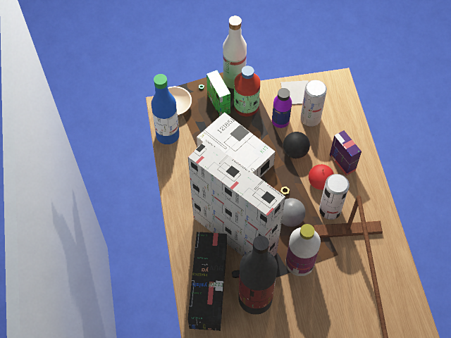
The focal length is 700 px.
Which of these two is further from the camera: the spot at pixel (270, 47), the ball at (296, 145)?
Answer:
spot at pixel (270, 47)
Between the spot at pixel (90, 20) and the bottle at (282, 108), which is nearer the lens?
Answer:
bottle at (282, 108)
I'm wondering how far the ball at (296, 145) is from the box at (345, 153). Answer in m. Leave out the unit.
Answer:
0.12
